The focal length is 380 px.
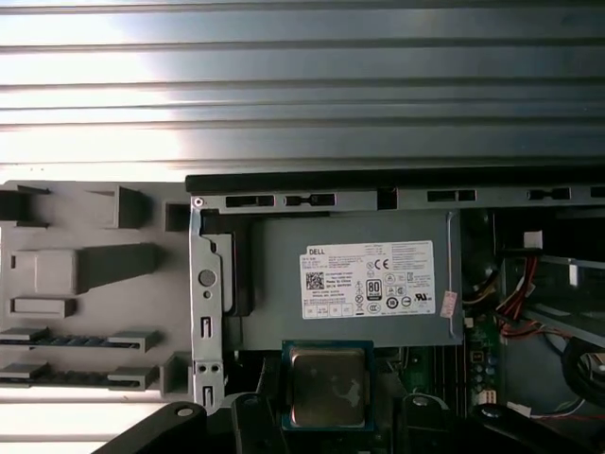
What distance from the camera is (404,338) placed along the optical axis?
218mm

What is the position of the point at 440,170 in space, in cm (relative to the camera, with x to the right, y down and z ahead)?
(7.6, -3.4, 20.6)

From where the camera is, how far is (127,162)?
37.8cm

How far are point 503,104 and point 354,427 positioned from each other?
1.161ft

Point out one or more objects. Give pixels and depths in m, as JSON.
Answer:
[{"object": "power supply", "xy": [354, 275], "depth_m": 0.218}, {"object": "grey fixture tray", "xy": [95, 275], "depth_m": 0.257}, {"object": "ribbed tabletop", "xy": [302, 84], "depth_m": 0.375}]

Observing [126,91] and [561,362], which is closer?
[561,362]

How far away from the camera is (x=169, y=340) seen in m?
0.372

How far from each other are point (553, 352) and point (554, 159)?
0.193 m

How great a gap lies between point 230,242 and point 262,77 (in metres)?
0.234

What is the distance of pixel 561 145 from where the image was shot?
0.371m

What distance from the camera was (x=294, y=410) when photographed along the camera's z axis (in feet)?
0.491

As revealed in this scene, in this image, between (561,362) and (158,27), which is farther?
(158,27)

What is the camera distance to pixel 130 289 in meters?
0.372

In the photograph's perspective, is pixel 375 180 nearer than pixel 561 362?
Yes

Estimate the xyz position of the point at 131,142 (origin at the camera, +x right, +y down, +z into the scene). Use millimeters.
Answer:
(-173, -91, 377)

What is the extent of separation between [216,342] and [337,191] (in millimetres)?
107

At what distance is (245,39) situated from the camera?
1.230 feet

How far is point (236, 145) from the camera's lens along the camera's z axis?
0.376 metres
